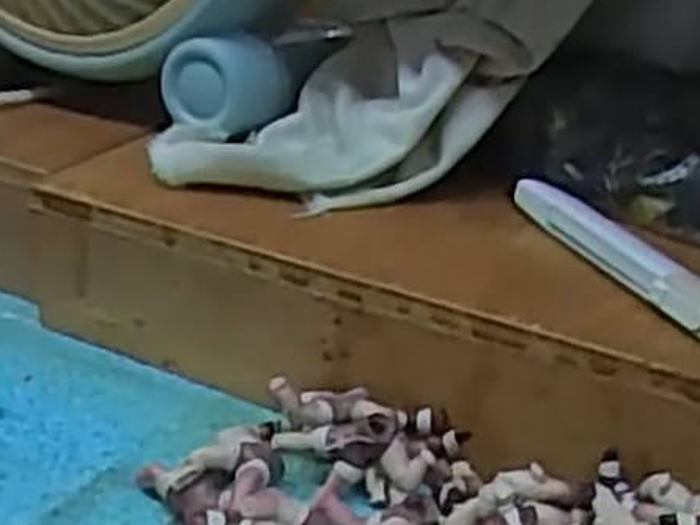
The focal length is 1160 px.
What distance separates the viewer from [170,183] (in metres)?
0.45

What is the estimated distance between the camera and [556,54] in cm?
40.7

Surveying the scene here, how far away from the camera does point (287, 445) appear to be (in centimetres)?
36.7

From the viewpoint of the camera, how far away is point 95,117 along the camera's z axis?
52.4cm

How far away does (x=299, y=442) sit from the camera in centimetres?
36.6

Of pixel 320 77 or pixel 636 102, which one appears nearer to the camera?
pixel 636 102

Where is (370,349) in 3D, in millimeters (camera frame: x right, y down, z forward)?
(7, 29, 386)

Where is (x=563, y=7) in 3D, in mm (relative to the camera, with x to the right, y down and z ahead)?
(75, -90, 405)

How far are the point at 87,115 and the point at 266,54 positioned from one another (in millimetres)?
94

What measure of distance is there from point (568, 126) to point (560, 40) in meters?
0.03

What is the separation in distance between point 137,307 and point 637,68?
205 mm

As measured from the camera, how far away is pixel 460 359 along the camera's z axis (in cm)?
36.3

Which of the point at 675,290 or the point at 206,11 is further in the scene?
the point at 206,11

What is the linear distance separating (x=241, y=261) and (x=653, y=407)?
15.0 centimetres

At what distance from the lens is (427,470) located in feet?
1.17

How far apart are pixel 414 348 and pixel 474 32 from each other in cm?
12.1

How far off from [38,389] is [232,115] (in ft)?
0.43

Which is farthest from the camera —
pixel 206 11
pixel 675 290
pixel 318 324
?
pixel 206 11

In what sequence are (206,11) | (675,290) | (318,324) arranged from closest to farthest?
(675,290) → (318,324) → (206,11)

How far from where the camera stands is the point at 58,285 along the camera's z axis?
0.47m

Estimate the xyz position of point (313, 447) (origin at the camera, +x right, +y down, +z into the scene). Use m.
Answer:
(-0.011, 0.058, 0.366)

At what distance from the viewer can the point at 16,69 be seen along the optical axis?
549 mm
